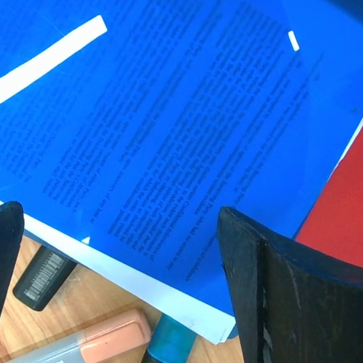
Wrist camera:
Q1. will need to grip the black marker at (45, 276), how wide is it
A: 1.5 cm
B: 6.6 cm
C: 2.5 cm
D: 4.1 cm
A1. C

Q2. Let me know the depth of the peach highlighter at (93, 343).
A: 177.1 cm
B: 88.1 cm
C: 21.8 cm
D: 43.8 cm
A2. C

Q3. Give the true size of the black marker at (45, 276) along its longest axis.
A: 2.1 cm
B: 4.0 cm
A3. B

